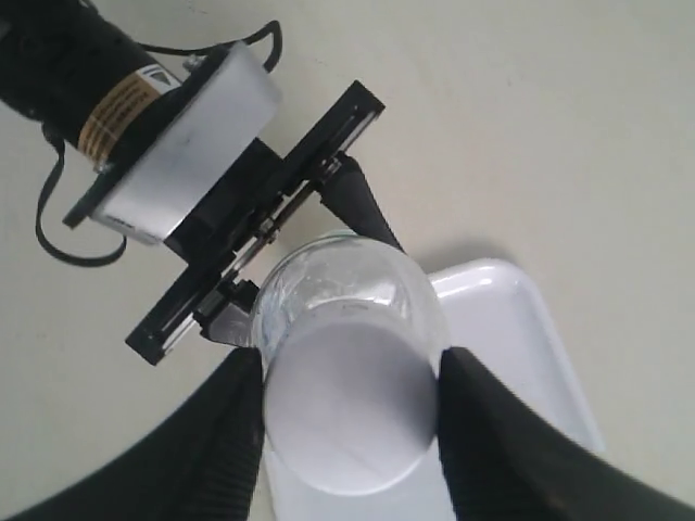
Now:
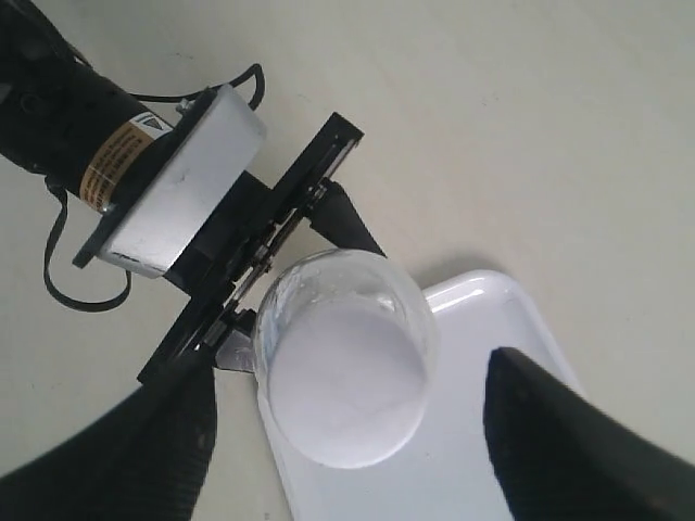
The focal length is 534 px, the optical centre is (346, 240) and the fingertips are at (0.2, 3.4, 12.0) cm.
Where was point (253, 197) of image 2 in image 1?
[263, 166]
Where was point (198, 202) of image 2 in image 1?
[203, 168]
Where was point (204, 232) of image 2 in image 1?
[208, 200]
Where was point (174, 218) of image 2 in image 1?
[175, 184]
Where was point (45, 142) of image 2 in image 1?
[43, 86]
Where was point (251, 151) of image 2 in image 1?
[264, 117]
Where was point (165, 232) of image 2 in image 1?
[165, 198]
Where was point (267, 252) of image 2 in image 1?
[273, 226]
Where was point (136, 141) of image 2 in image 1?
[141, 95]
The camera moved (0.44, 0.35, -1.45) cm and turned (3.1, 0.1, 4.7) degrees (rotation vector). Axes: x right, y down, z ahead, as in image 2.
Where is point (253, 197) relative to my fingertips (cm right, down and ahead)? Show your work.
Same point in image 1: (263, 166)
Lens distortion: small
With the camera's turn undone = (263, 166) rotated by (-3.1, -0.1, -4.7) degrees = (258, 202)
Shift in x = 258 - 253 = 5 px, too small to triangulate
Estimated depth ≈ 25.2 cm
Right of the camera = (x - centre x) × depth / focal length = (253 - 346) × 25.2 / 534 = -4.4 cm
Down from the camera = (y - centre y) × depth / focal length = (197 - 240) × 25.2 / 534 = -2.0 cm
Offset = (right, down, depth) - fingertips = (-4.4, -2.0, 25.2) - (0.2, 3.4, 12.0) = (-4.6, -5.4, 13.2) cm
Would the fingertips close on that exact spot? no
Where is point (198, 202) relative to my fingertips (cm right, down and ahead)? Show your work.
Same point in image 1: (203, 168)
Lens distortion: small
With the camera's turn undone = (203, 168) rotated by (-3.1, -0.1, -4.7) degrees = (199, 209)
Shift in y = 209 - 202 = 7 px, too small to triangulate
Estimated depth ≈ 18.6 cm
Right of the camera = (x - centre x) × depth / focal length = (198 - 346) × 18.6 / 534 = -5.2 cm
Down from the camera = (y - centre y) × depth / focal length = (202 - 240) × 18.6 / 534 = -1.3 cm
Offset = (right, down, depth) - fingertips = (-5.2, -1.3, 18.6) - (0.2, 3.4, 12.0) = (-5.4, -4.7, 6.6) cm
Would the fingertips close on that exact spot? no
